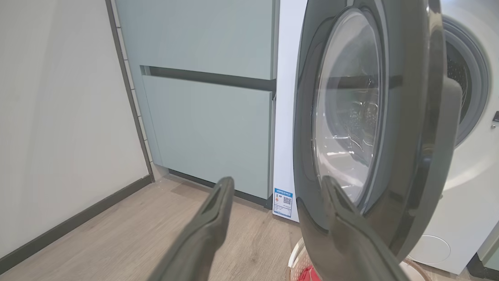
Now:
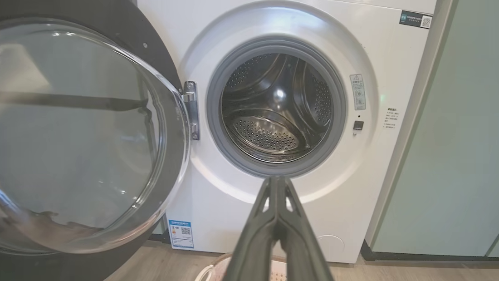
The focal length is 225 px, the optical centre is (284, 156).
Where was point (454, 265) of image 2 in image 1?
out of view
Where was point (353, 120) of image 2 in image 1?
[494, 110]
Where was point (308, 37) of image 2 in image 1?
[451, 13]
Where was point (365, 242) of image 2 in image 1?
[477, 255]
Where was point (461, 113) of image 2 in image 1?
out of view
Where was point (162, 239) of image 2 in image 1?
[264, 204]
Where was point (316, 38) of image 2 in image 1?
[462, 13]
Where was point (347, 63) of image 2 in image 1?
[498, 42]
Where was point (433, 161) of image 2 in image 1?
out of view
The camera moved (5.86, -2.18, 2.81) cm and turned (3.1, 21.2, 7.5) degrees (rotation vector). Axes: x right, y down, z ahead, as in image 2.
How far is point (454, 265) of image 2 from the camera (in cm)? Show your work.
Match in image 1: out of view, so can't triangulate
Depth ≈ 80.2 cm
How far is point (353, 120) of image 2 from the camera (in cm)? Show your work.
Match in image 1: (494, 110)
Lens distortion: too large to triangulate
Depth ≈ 54.4 cm
